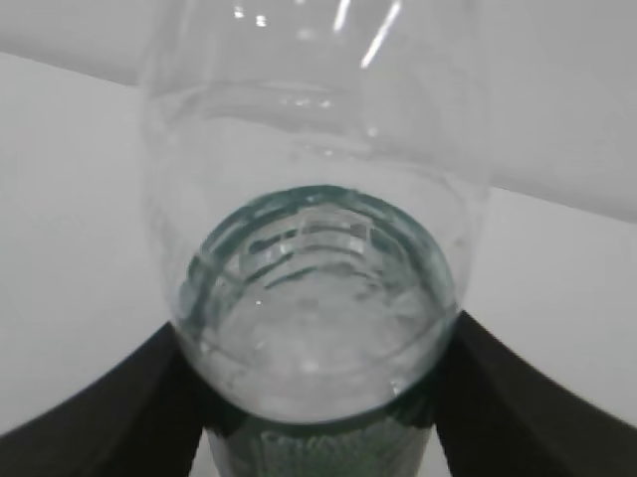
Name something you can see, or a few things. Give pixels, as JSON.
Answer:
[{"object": "bottle", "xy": [319, 249]}]

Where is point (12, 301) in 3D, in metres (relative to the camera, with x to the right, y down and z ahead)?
(-0.137, 0.036, 0.219)

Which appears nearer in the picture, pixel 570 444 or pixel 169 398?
pixel 570 444

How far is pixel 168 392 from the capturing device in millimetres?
89

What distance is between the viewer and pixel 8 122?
0.32 metres

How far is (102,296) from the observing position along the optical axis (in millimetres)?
228

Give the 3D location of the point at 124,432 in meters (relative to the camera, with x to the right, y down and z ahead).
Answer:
(-0.027, 0.030, 0.069)

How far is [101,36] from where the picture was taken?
14.12 inches

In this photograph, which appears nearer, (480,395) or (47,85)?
(480,395)

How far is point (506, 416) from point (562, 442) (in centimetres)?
1.3

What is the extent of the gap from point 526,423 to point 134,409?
0.190 ft

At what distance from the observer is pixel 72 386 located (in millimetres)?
194

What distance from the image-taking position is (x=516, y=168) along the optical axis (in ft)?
1.12

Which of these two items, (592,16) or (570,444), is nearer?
(570,444)

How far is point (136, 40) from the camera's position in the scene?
0.35 metres

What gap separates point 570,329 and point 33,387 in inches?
9.69

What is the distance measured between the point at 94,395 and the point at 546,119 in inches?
12.26

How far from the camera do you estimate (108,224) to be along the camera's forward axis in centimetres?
26.5
